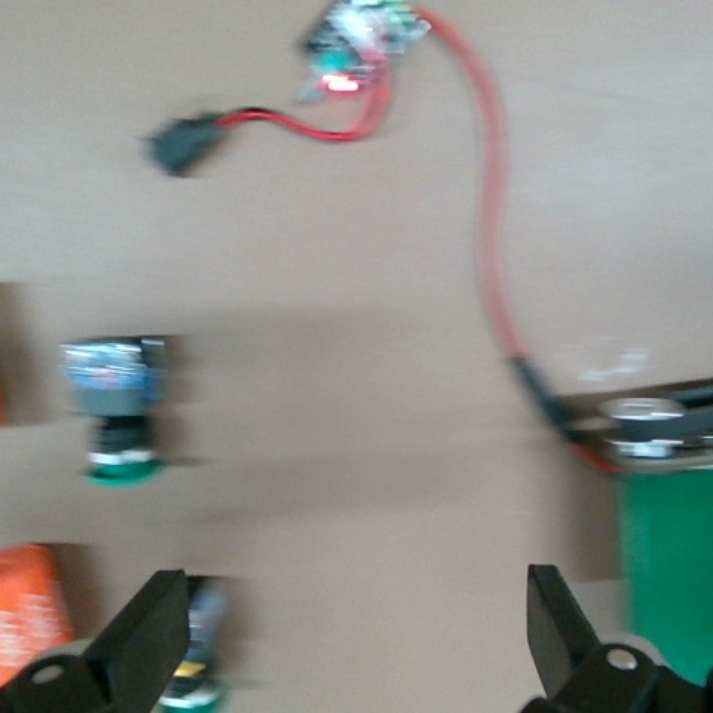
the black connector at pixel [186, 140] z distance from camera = 11.2 in
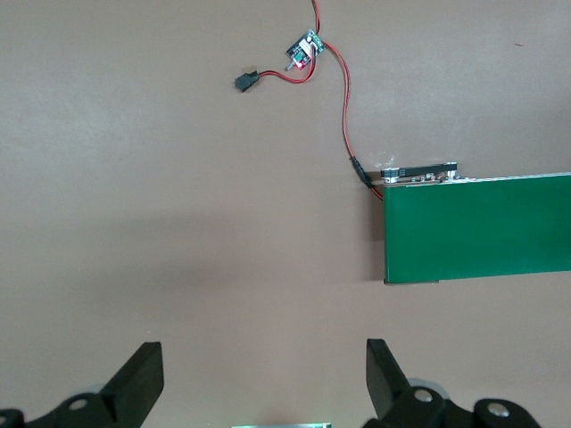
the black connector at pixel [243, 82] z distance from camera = 20.9 in
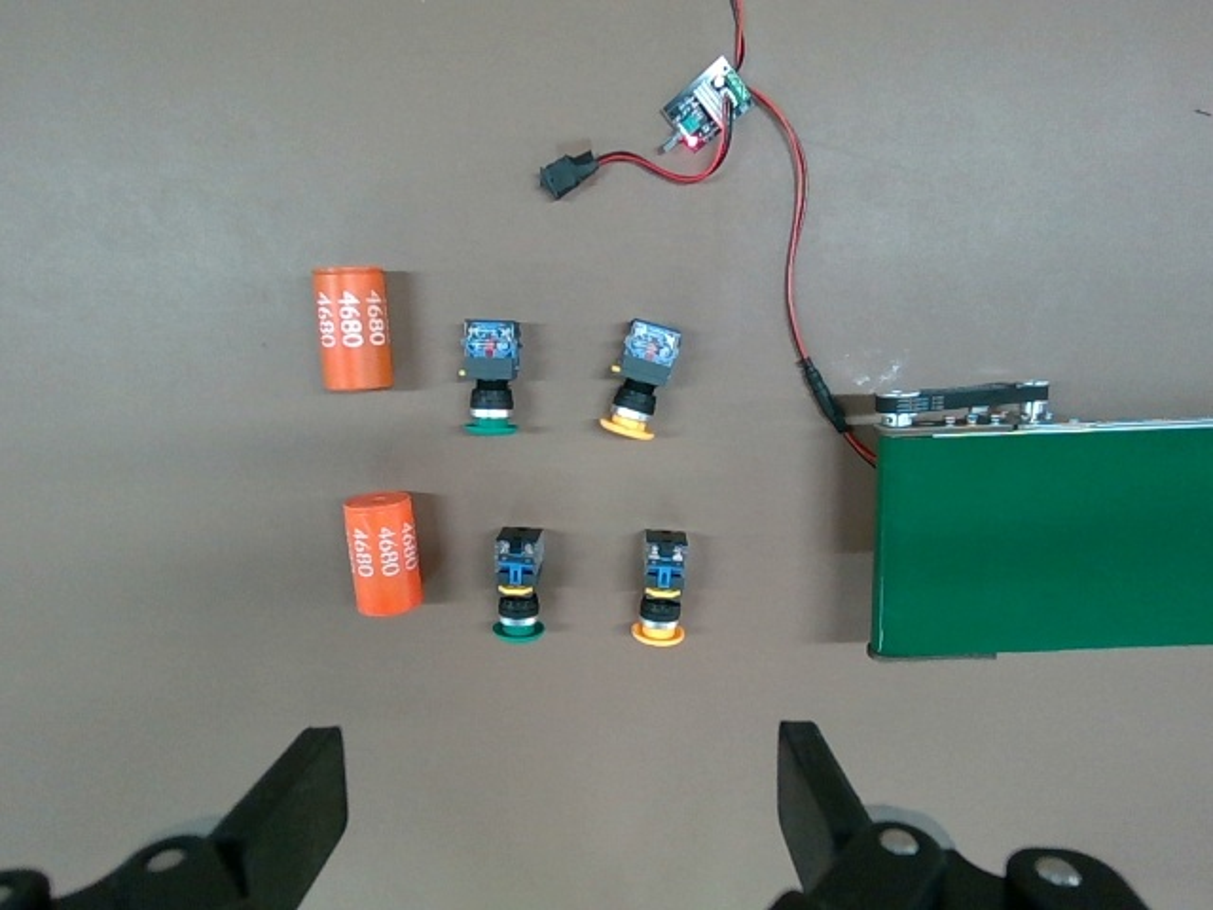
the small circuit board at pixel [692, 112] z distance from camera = 18.7 in
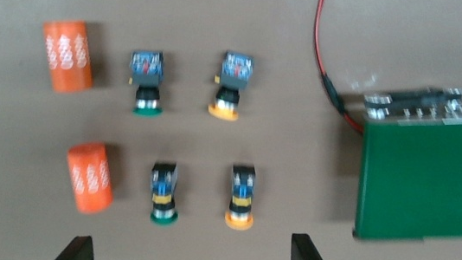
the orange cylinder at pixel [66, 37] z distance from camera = 14.7 in
